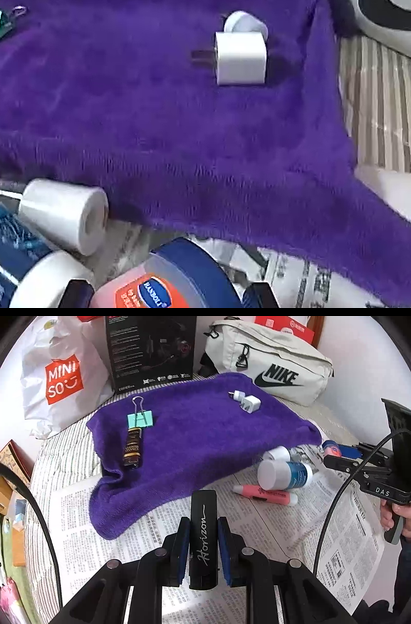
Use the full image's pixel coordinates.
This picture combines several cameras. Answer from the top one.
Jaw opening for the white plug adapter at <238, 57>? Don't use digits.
three centimetres

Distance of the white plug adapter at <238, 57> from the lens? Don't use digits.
twenty-four centimetres

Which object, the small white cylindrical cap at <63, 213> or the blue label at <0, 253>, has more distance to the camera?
the small white cylindrical cap

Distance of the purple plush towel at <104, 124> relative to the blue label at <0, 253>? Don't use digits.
eleven centimetres

